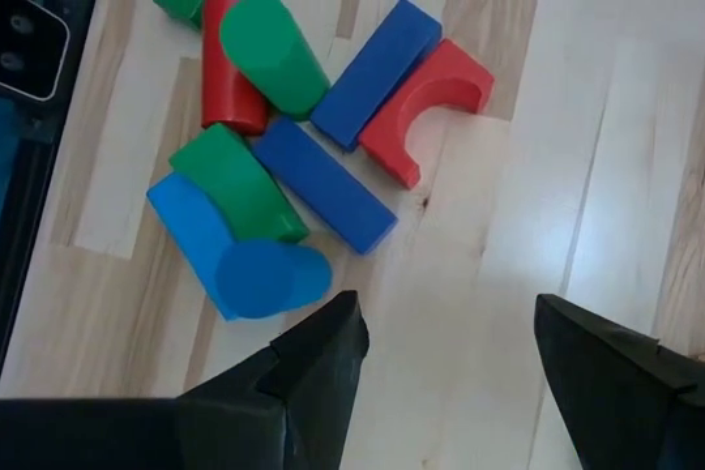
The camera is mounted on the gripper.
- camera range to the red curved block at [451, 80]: 18.7 cm.
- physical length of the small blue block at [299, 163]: 7.5 cm.
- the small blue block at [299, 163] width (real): 2.4 cm.
